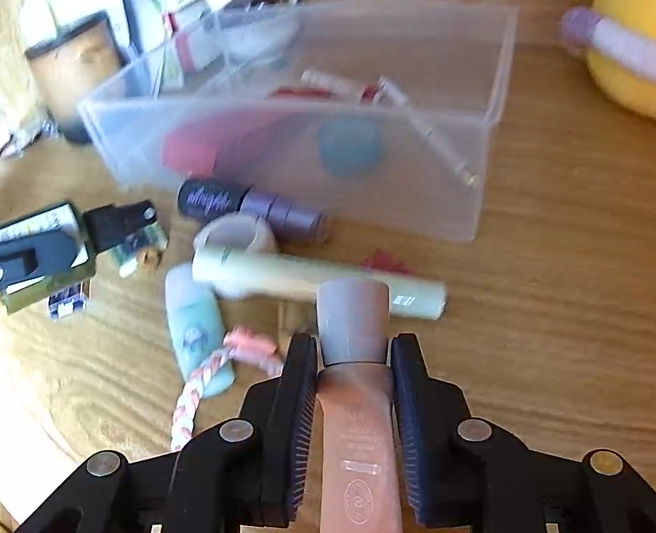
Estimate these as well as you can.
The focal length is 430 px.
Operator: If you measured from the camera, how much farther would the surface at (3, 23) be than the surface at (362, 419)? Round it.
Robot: Roughly 0.28 m
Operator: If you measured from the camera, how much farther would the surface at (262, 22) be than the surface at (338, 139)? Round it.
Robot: Roughly 0.13 m
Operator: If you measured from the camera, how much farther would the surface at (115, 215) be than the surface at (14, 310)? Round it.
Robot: Roughly 0.04 m
